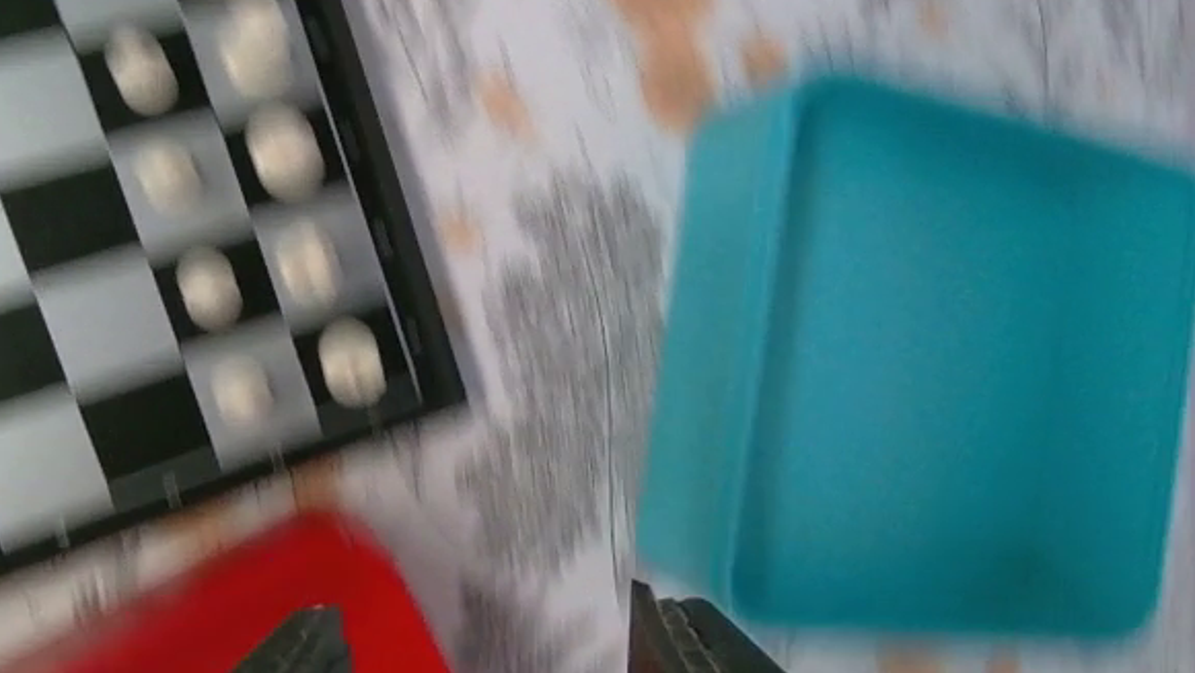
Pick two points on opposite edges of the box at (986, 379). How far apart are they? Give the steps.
Real span ≈ 19.4 cm
Edge pixels: (666, 334), (1185, 408)
Span in the image = √((1185 - 666)² + (408 - 334)²) = 524 px
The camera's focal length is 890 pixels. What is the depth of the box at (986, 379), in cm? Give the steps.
Distance = focal length × real span / span in the image = 890 × 19.4 / 524 = 33.0 cm
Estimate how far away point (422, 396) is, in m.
0.281
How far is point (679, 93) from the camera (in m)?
0.321
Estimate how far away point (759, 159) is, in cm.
27.6
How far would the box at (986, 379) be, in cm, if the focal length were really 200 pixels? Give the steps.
Distance = focal length × real span / span in the image = 200 × 19.4 / 524 = 7.4 cm
